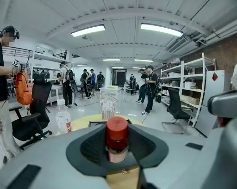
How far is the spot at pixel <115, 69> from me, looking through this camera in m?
4.95 m
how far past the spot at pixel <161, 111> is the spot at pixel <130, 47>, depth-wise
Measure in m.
0.52 m
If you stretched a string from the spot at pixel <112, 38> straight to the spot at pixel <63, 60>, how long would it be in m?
2.38 m
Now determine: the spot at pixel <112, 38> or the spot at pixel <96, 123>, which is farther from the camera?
the spot at pixel <112, 38>
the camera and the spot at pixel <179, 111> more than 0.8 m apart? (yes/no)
yes
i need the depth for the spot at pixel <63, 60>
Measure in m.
2.38 m
